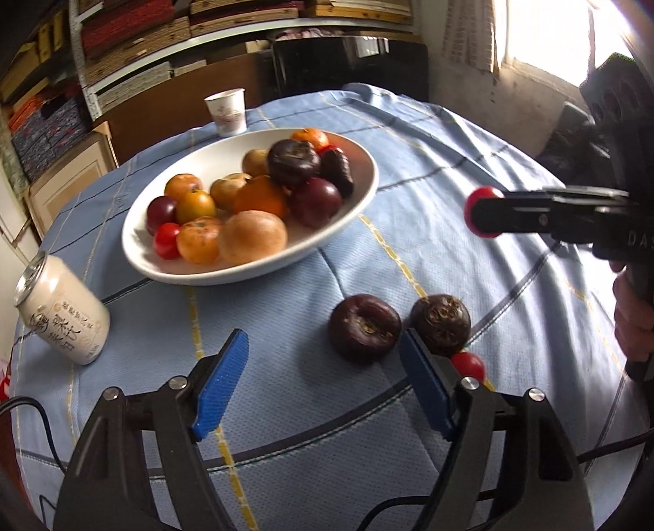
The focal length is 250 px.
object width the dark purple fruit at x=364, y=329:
4.0 centimeters
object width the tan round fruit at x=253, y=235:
3.1 centimeters
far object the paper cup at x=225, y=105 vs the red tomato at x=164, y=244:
The paper cup
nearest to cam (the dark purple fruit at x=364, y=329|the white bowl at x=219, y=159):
The dark purple fruit
